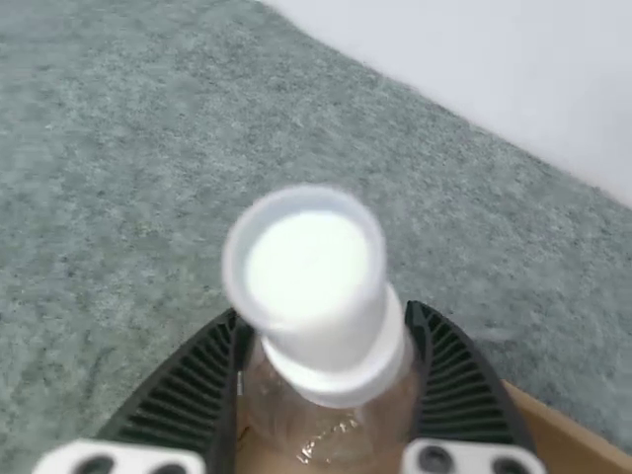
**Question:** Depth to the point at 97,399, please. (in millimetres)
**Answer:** 179 mm

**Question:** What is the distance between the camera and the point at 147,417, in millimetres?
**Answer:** 87 mm

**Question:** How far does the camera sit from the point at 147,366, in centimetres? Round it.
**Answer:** 19 cm

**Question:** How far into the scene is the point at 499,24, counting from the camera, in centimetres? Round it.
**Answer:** 25 cm

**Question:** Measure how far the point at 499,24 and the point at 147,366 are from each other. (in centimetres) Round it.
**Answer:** 25 cm

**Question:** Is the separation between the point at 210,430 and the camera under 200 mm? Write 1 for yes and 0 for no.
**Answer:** 1

